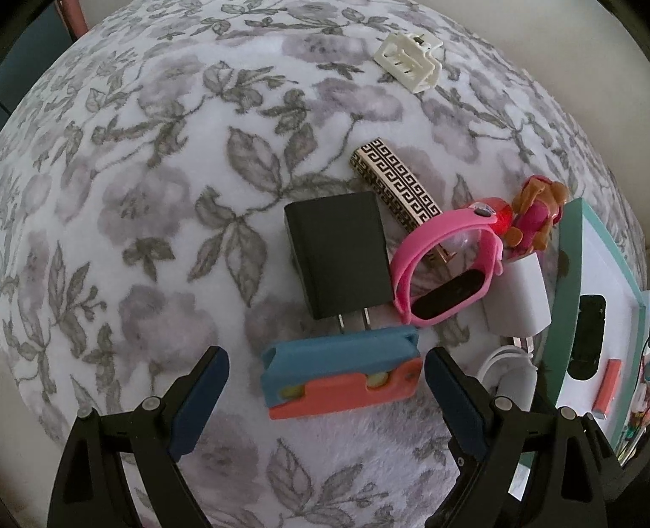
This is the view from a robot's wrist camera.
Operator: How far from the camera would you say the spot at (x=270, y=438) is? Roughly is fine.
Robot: 4 inches
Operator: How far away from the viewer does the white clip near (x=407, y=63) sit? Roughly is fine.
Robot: 6 inches
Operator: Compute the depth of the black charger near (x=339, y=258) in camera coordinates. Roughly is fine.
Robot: 4 inches
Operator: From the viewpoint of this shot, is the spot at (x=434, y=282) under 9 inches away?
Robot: yep
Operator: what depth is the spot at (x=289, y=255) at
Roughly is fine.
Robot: 5 inches
